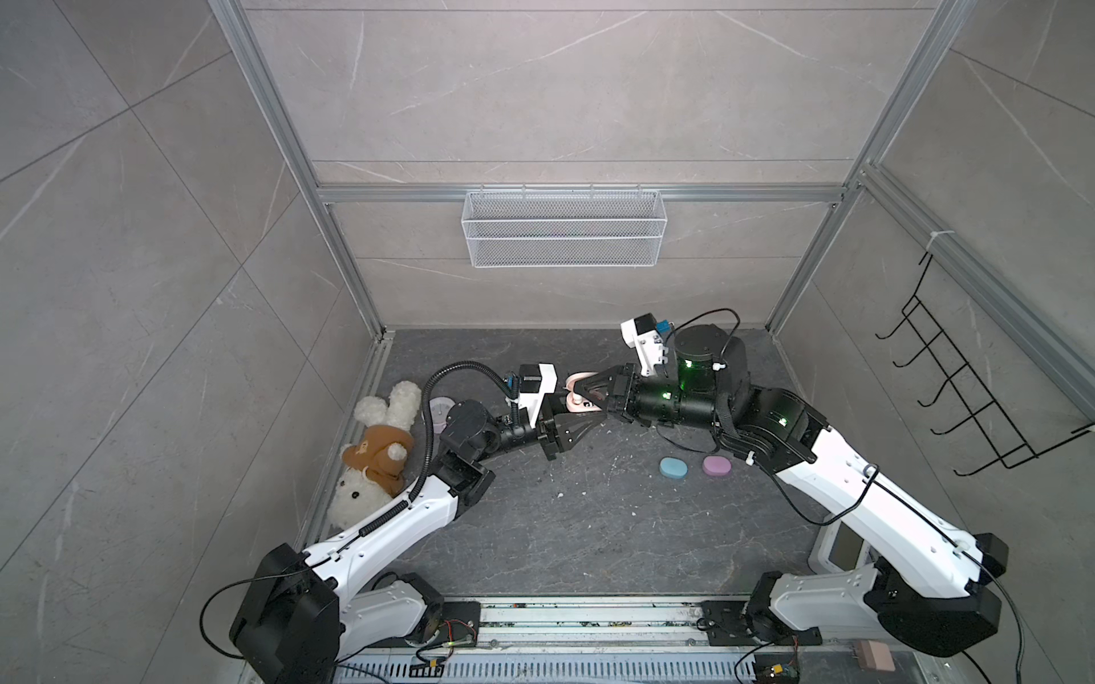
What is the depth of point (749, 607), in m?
0.68
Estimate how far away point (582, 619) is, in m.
0.76
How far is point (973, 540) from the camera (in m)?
0.40
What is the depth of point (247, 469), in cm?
76.1
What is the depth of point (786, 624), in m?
0.63
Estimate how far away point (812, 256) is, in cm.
105.3
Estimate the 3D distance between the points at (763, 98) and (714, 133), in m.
0.10
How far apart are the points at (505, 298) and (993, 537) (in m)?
1.04
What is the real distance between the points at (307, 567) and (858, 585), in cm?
63.5
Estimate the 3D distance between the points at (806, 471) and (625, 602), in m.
0.52
